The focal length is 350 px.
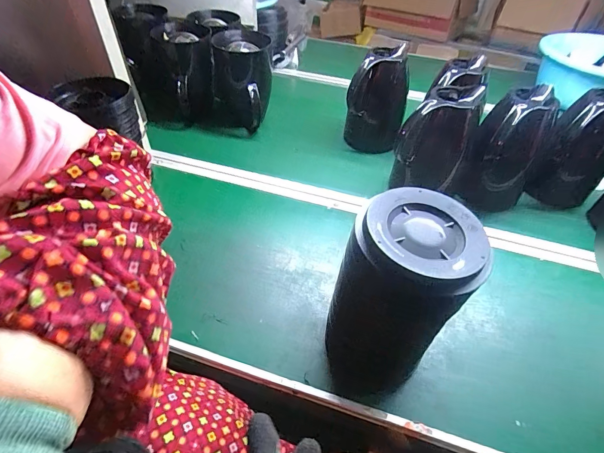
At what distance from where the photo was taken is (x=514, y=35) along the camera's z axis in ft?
5.103

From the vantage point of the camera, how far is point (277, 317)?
19.28 inches

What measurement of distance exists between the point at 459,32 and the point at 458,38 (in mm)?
70

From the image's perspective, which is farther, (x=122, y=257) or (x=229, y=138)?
(x=229, y=138)

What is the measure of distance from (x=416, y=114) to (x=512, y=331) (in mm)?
356

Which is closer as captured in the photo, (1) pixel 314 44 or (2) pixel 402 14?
(1) pixel 314 44

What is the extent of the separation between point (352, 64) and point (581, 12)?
1.702 meters

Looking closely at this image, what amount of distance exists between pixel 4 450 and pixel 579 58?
1.318 m

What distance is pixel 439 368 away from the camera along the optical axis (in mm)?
446

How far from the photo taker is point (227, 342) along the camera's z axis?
18.00 inches

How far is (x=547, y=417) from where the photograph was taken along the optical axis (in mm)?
413

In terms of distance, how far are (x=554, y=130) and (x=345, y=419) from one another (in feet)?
1.970

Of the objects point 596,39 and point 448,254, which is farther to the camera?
point 596,39

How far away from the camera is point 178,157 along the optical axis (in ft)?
2.291

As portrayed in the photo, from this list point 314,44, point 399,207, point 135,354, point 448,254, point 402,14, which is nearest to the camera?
point 135,354

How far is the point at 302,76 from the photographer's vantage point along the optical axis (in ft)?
3.230

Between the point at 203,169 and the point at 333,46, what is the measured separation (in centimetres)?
70.5

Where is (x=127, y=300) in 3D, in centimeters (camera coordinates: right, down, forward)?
(-9.7, 4.1, 19.3)

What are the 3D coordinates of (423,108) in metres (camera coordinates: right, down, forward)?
(0.195, -0.189, 0.554)

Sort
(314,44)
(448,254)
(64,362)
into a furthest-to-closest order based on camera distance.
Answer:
(314,44), (448,254), (64,362)

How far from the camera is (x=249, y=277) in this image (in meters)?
0.527

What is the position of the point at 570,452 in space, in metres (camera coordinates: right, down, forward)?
(0.302, 0.254, 0.388)

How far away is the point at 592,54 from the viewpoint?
0.931 m
